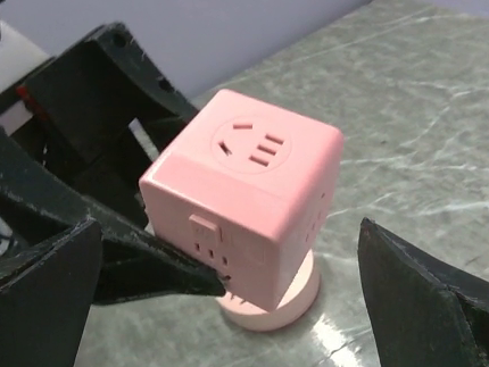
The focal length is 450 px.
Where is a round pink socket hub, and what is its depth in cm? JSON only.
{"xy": [300, 295], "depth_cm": 38.4}
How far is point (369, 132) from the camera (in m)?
0.550
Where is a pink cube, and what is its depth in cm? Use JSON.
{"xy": [238, 191], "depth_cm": 15.7}
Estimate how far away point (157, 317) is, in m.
0.450
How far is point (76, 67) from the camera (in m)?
0.222
